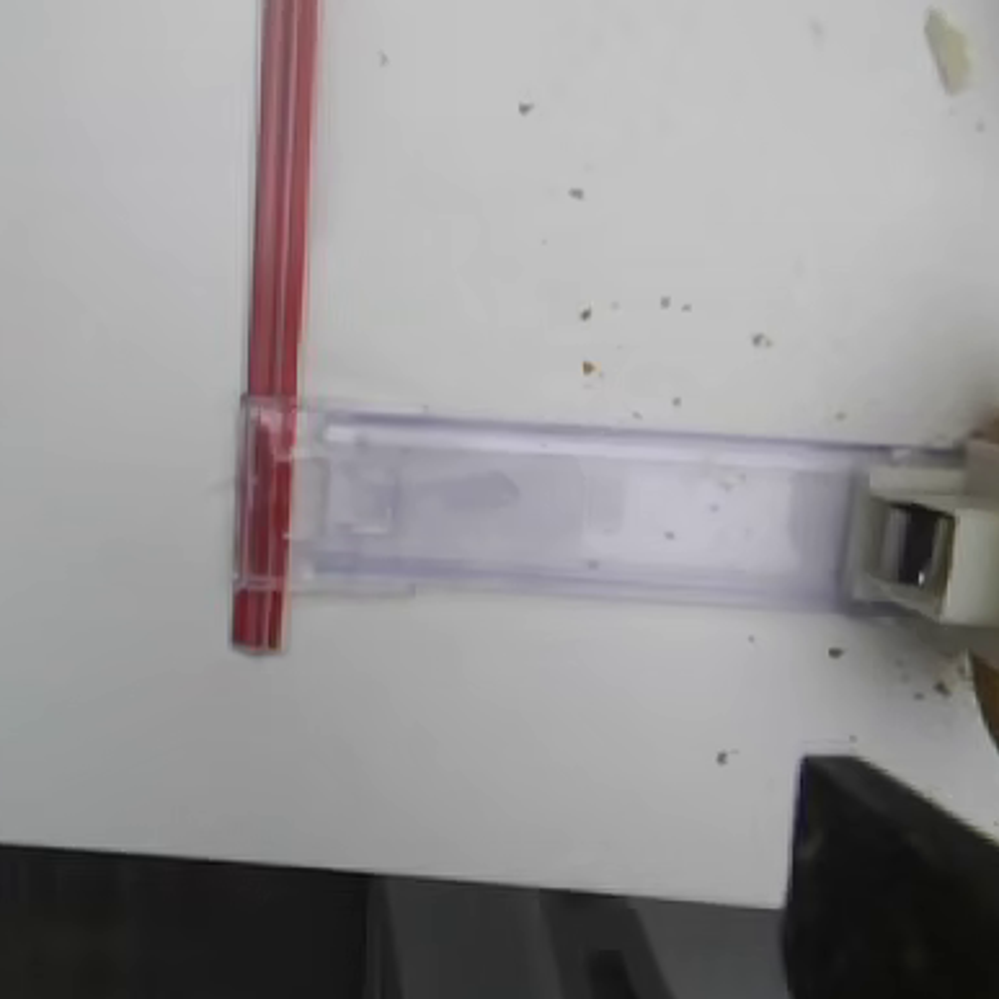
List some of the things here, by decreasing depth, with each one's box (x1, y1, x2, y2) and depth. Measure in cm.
clear plastic strip: [243, 400, 945, 609]; 25.6 cm
red stick: [232, 0, 320, 653]; 24.4 cm

